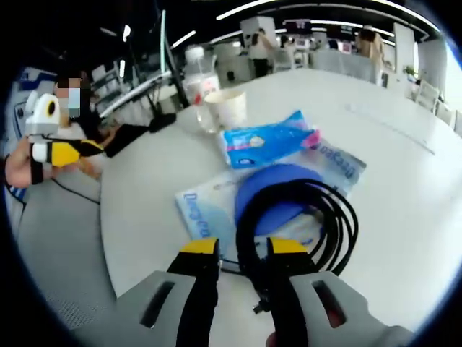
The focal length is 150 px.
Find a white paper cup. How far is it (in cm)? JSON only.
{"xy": [225, 104], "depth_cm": 20.7}
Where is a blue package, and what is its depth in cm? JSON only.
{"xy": [249, 147], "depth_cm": 19.9}
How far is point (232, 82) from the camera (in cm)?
351.9
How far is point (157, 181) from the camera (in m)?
0.228
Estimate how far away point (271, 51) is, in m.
2.241
